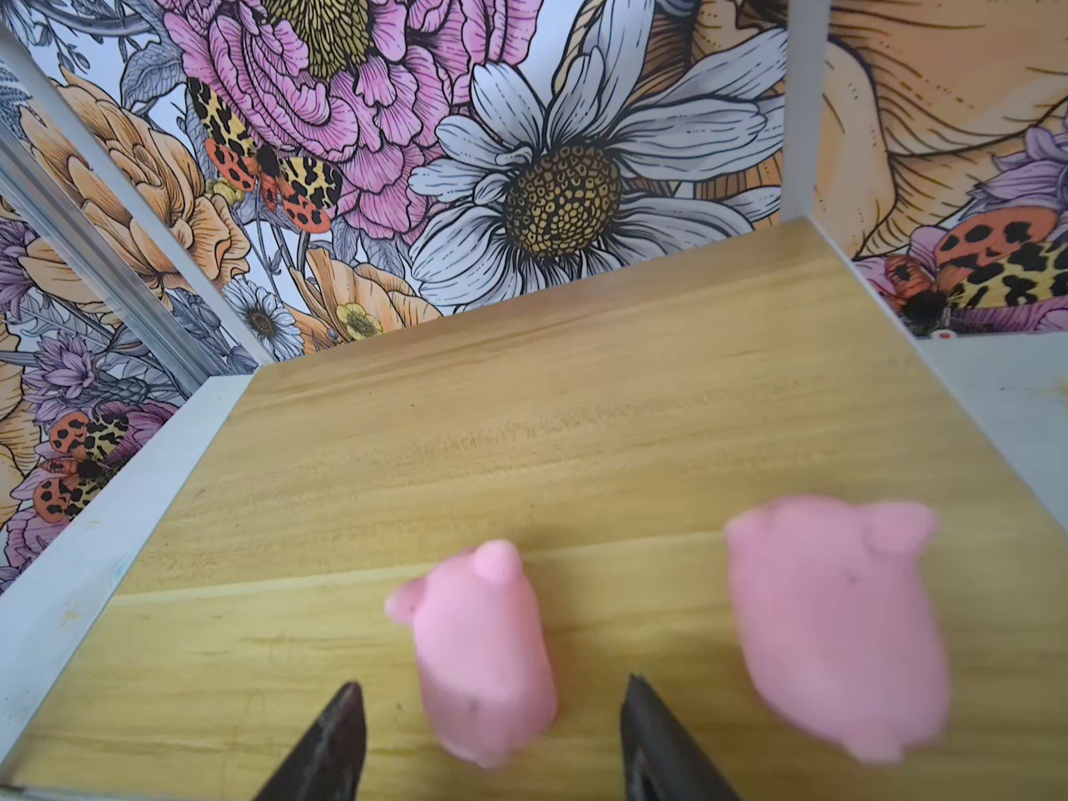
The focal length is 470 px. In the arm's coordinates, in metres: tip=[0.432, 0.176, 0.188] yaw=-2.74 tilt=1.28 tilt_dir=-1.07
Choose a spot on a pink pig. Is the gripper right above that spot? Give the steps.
Pink pig: at (836, 622)
Spot straight below the gripper: (487, 707)
Offset right in the image ≈ 0.064 m
Offset up in the image ≈ 0.003 m
Image right, in the arm's axes = (cos(yaw), sin(yaw)) = (cos(-2.74), sin(-2.74)) = (-0.920, -0.391)
Image up, in the arm's axes = (-sin(yaw), cos(yaw)) = (0.391, -0.920)
Move = offset right × image right + offset up × image up = 0.064 × (-0.920, -0.391) + 0.003 × (0.391, -0.920) = (-0.058, -0.028) m
Target = tip + move = (0.432, 0.176) + (-0.058, -0.028) = (0.374, 0.148) m
Length of the move = √((-0.058)² + (-0.028)²) = 0.064 m
Lined up (within 0.02 m)? 0.064 ≥ 0.02, so no
